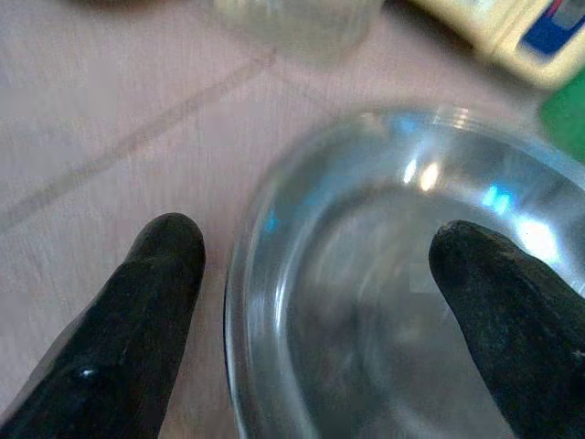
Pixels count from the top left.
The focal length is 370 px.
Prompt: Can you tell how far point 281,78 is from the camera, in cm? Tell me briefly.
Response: Approximately 17.5 cm.

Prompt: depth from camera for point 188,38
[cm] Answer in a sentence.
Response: Its depth is about 17.1 cm.

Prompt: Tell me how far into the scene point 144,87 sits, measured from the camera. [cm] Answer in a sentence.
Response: It's 15.0 cm away.

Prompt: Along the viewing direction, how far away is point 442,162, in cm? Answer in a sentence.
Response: That's 15.3 cm.

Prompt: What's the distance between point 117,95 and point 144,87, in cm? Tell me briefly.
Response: 1.2 cm

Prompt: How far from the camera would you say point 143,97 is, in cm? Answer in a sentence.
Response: I'd say 14.8 cm.

